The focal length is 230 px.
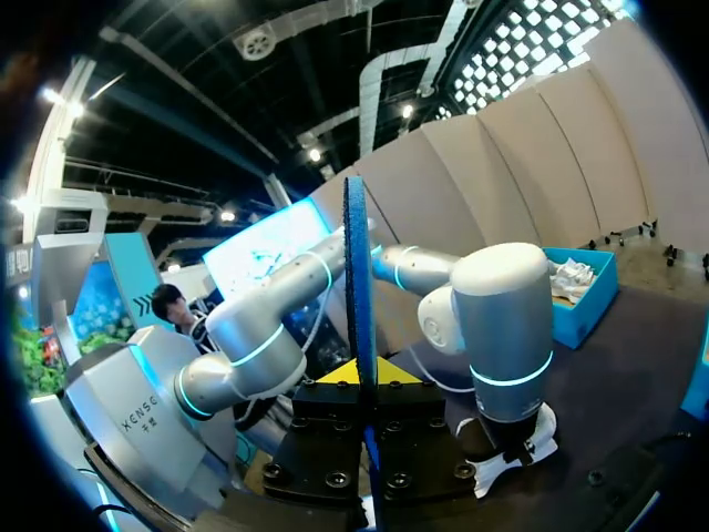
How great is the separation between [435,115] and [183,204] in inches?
267.87

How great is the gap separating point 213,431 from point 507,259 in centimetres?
62.0

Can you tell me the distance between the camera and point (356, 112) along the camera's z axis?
15.295ft

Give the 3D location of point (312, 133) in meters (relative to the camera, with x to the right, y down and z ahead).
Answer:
(-1.411, -3.439, 4.909)

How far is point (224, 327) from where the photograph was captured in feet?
1.018

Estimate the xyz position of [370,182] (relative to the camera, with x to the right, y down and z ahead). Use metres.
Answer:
(0.004, -0.770, 1.884)

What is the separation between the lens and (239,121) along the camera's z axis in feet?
11.515

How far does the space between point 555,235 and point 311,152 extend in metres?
5.578

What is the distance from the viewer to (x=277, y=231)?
68.66 inches

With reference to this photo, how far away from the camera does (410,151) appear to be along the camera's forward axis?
175.5cm

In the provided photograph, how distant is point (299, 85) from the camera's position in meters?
3.430

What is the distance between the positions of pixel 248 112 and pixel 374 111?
2916 mm

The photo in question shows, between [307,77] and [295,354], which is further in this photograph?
[307,77]

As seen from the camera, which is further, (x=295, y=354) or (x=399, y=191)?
(x=399, y=191)

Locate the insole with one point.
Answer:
(356, 266)

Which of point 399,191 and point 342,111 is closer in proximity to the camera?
point 399,191

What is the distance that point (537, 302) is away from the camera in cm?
15.2

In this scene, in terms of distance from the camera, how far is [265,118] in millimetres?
3842
